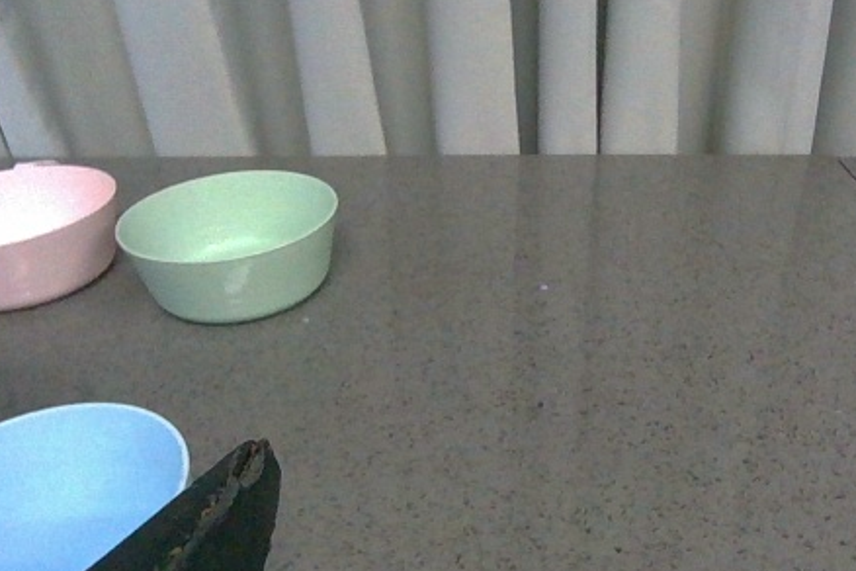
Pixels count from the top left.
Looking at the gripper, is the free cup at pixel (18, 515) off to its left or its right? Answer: left
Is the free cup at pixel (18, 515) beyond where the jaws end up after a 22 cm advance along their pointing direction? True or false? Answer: false
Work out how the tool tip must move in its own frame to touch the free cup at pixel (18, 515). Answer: left: 15.6 cm, down: 10.9 cm, forward: 9.0 cm
